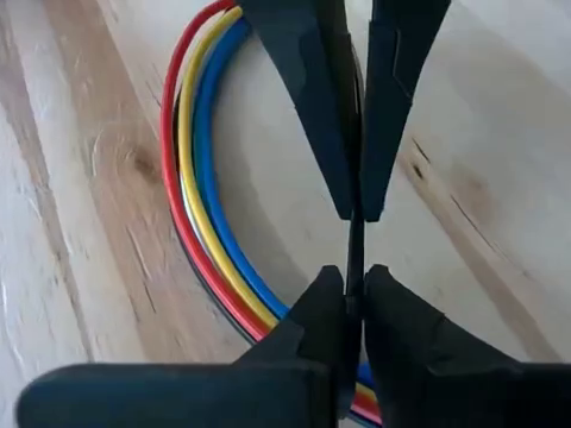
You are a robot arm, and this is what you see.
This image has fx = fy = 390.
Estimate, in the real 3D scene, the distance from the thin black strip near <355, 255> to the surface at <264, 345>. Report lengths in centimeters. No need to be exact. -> 5 cm
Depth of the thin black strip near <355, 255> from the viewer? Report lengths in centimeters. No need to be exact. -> 10 cm
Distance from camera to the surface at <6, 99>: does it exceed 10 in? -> No
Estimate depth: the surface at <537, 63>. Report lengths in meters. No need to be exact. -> 0.18 m
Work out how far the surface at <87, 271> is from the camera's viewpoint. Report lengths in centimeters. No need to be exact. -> 14 cm
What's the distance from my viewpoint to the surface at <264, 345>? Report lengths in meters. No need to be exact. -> 0.06 m
